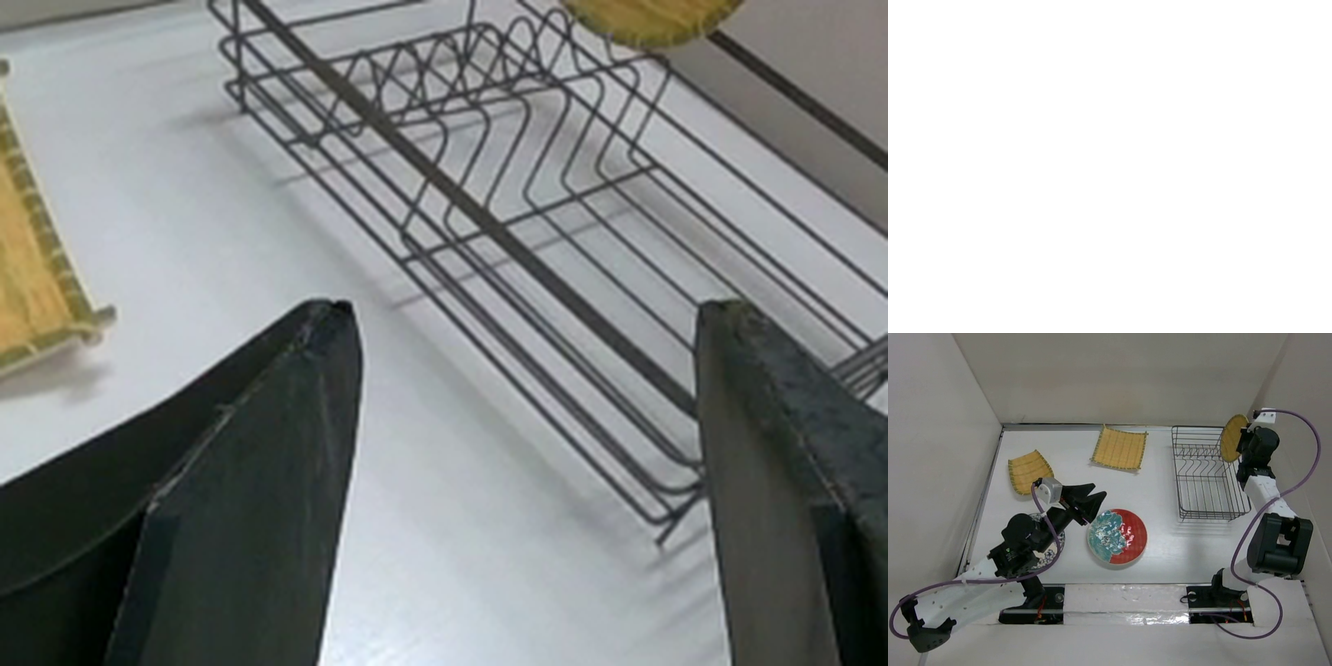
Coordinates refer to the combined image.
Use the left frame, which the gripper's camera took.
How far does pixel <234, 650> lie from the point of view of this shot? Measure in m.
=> The camera is 0.102 metres from pixel <234, 650>.
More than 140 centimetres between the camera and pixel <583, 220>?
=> No.
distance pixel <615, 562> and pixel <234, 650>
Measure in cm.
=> roughly 49.6 centimetres
